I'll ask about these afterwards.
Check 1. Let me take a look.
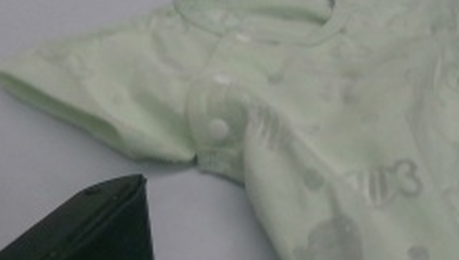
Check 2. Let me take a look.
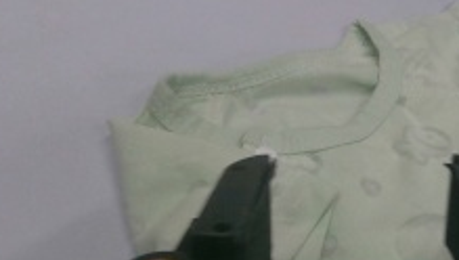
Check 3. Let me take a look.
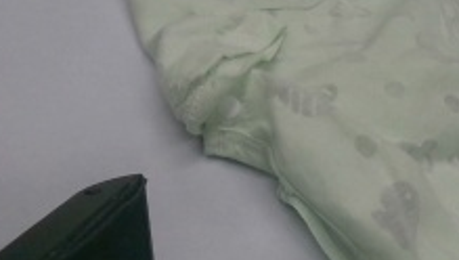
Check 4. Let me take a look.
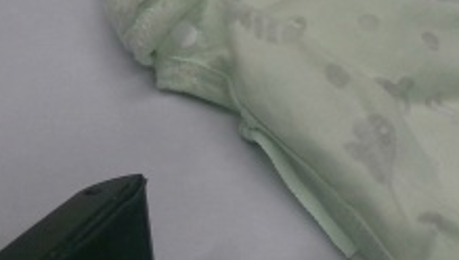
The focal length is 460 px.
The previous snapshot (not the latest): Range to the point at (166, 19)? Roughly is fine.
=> 23 cm
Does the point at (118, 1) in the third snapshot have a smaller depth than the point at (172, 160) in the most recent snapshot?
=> no
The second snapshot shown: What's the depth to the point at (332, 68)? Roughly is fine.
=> 20 cm
